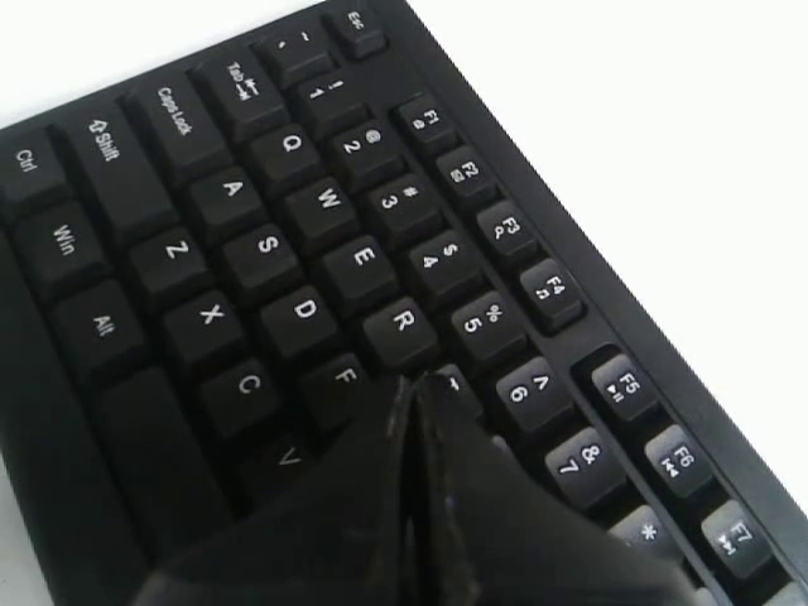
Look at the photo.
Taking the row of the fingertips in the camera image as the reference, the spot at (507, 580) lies below it.
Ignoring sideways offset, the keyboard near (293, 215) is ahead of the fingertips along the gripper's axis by 49 millimeters.
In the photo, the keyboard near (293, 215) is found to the left of the gripper.
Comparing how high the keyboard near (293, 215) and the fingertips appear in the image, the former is higher.
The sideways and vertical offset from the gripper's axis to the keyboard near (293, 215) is 28 millimeters to the left and 34 millimeters up.
